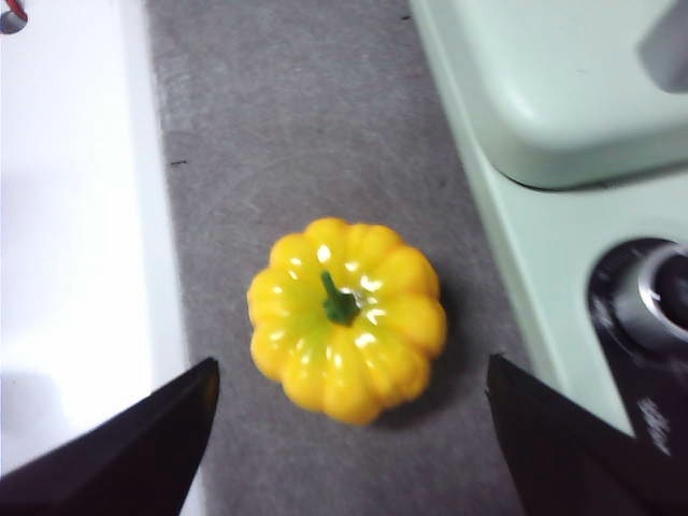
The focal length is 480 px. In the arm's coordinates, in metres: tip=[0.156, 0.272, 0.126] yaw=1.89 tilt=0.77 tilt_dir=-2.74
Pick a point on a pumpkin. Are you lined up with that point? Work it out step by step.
Pumpkin: pixel (346, 317)
Where the gripper would land, going straight down: (365, 399)
Gap right in the image ≈ -0.007 m
Gap up in the image ≈ 0.027 m
Image right, in the arm's axes = (cos(yaw), sin(yaw)) = (cos(1.89), sin(1.89)) = (-0.314, 0.949)
Image up, in the arm's axes = (-sin(yaw), cos(yaw)) = (-0.949, -0.314)
Move = gap right · image right + gap up · image up = -0.007 · (-0.314, 0.949) + 0.027 · (-0.949, -0.314) = (-0.023, -0.015) m
New position = tip + move = (0.156, 0.272) + (-0.023, -0.015) = (0.133, 0.257) m
Distance to move = √((-0.023)² + (-0.015)²) = 0.027 m
Lined up (within 0.02 m)? 0.027 ≥ 0.02, so no
